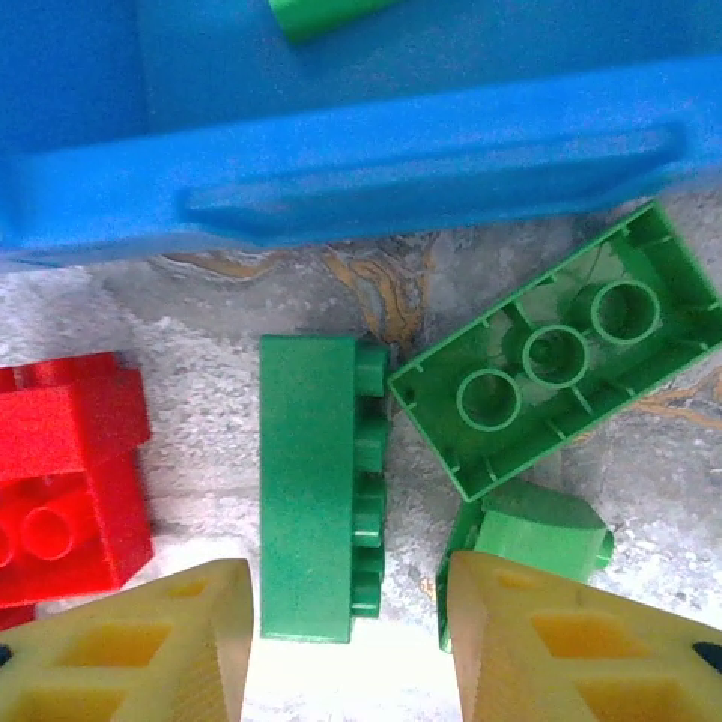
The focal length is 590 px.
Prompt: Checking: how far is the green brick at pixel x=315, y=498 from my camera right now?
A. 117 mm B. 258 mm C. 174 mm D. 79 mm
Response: A. 117 mm

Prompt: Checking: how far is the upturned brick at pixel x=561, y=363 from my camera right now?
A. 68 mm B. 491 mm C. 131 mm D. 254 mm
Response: C. 131 mm

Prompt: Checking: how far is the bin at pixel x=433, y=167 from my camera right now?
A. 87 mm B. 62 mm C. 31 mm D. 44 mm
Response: A. 87 mm

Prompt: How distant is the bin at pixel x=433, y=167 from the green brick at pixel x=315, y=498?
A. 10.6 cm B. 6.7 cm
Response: B. 6.7 cm

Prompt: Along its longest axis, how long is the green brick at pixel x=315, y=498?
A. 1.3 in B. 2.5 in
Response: B. 2.5 in

